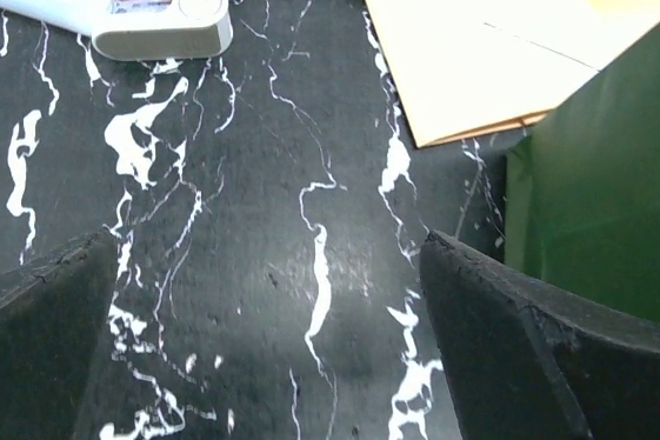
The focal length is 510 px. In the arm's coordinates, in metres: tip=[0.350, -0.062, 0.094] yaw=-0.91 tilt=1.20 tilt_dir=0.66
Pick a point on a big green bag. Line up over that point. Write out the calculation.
Big green bag: pixel (646, 170)
Going straight down, the gripper lands at: (268, 278)
Offset right in the picture ≈ 0.100 m
Offset up in the picture ≈ 0.015 m
Picture right, in the arm's axes = (cos(yaw), sin(yaw)) = (cos(-0.91), sin(-0.91)) = (0.614, -0.790)
Picture up, in the arm's axes = (-sin(yaw), cos(yaw)) = (0.790, 0.614)
Move = offset right × picture right + offset up × picture up = 0.100 × (0.614, -0.790) + 0.015 × (0.790, 0.614) = (0.073, -0.070) m
Target = tip + move = (0.350, -0.062) + (0.073, -0.070) = (0.423, -0.132) m
Distance to move = √(0.073² + (-0.070)²) = 0.101 m
Lined up already (within 0.02 m)? 0.101 ≥ 0.02, so no
